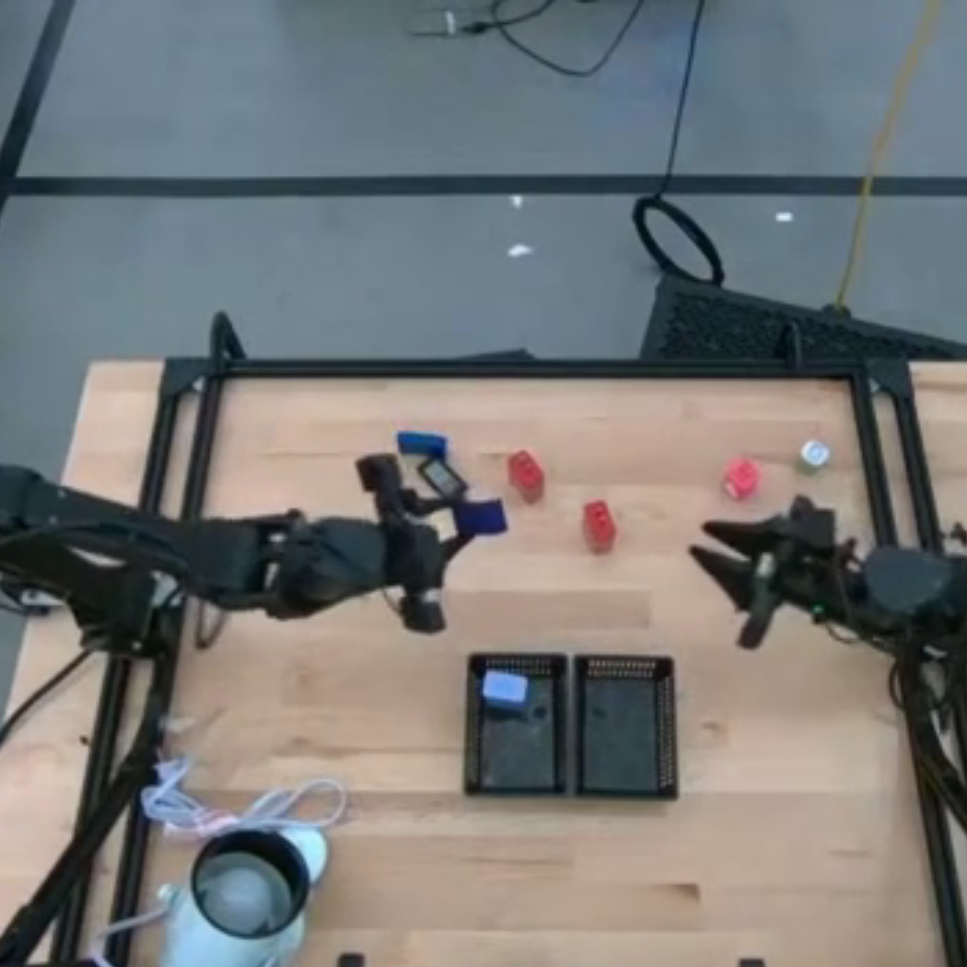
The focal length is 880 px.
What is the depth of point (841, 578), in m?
0.832
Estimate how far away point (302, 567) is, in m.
0.737
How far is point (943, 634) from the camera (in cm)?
80.7
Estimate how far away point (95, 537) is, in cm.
70.4
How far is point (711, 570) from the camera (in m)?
0.861
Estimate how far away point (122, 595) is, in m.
0.892
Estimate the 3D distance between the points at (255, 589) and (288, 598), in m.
0.039
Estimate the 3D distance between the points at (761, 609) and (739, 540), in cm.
12.0
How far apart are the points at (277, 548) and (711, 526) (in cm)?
42.3
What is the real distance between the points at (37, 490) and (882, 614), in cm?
71.9
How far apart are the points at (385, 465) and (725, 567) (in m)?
0.339
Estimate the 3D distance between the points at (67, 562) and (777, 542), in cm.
69.0
